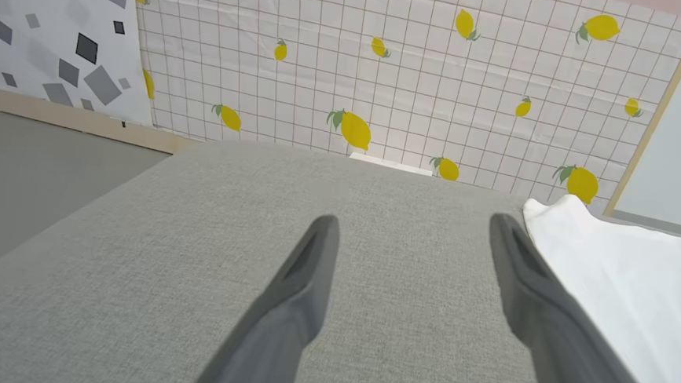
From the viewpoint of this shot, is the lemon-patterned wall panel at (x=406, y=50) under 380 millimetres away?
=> no
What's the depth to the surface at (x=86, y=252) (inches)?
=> 12.6
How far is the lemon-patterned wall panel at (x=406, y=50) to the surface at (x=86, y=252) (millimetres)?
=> 761
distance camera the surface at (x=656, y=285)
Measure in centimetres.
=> 31.1
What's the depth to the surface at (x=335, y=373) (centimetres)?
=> 23.1
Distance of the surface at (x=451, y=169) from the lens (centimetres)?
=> 98.3
